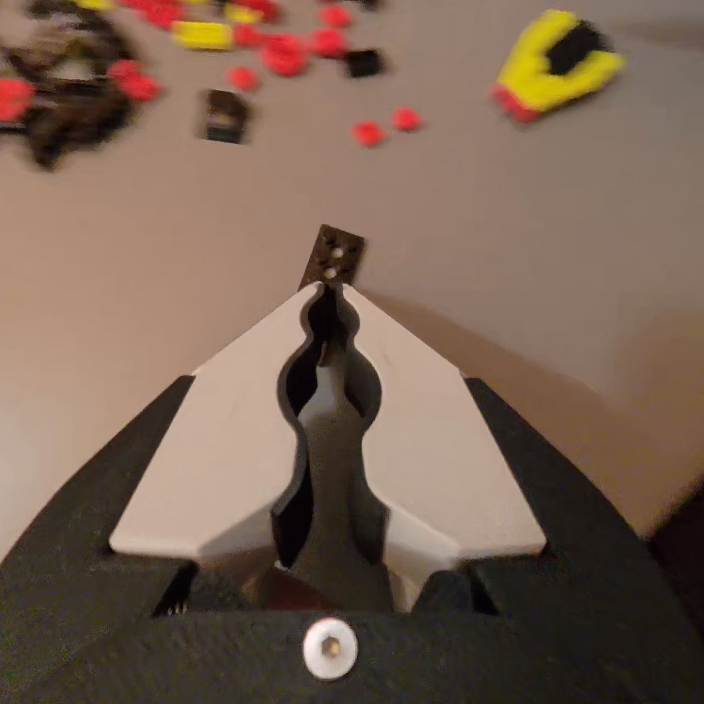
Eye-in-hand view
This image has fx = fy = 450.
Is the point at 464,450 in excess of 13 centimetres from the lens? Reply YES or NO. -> NO
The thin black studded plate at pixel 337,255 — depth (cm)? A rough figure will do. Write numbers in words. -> sixteen centimetres
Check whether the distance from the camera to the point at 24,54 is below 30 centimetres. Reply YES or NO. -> YES
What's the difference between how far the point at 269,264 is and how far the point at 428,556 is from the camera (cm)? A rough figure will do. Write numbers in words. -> nine centimetres
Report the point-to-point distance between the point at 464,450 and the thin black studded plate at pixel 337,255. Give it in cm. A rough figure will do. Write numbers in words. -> ten centimetres
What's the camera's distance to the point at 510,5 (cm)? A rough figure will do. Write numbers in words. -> nineteen centimetres
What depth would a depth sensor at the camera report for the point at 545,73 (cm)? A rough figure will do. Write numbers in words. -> seventeen centimetres
